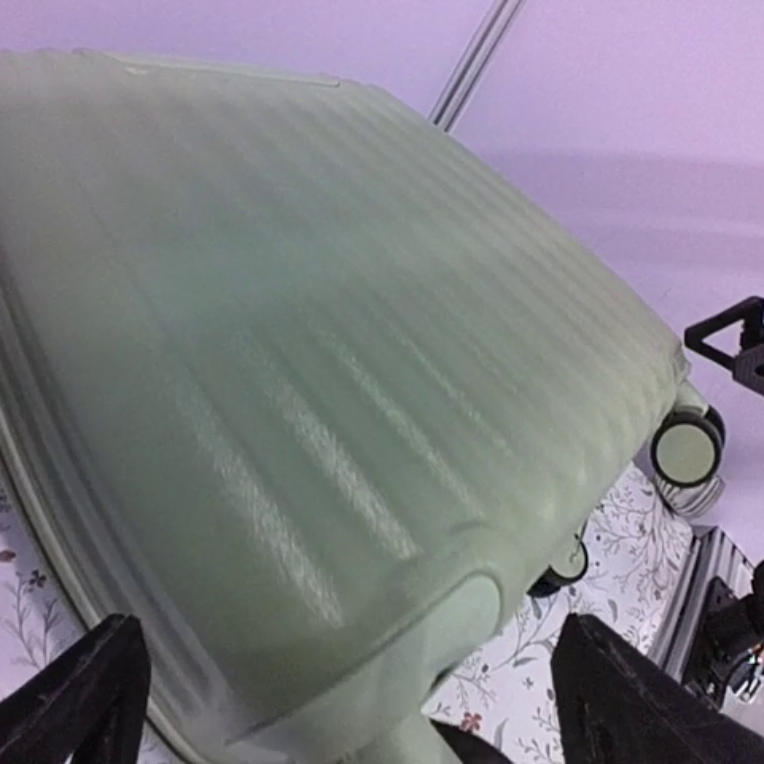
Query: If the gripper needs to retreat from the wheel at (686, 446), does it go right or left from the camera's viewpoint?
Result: Left.
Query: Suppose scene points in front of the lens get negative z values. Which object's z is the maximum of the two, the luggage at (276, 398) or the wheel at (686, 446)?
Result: The luggage.
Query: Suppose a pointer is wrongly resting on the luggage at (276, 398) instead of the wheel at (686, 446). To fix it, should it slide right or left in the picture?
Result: Right.
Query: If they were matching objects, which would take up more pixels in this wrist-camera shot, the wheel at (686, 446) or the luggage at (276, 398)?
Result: The luggage.
